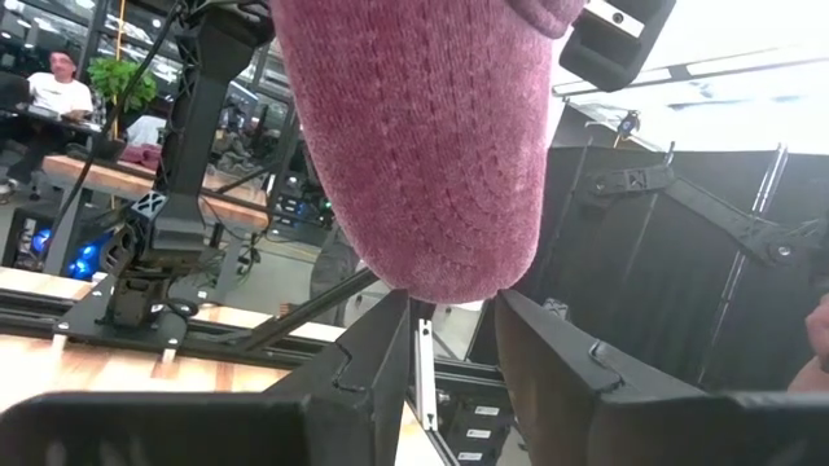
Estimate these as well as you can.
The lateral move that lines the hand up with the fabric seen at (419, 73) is 0.4 inches to the left.
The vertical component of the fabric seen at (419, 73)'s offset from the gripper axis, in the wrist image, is 2.3 inches up.
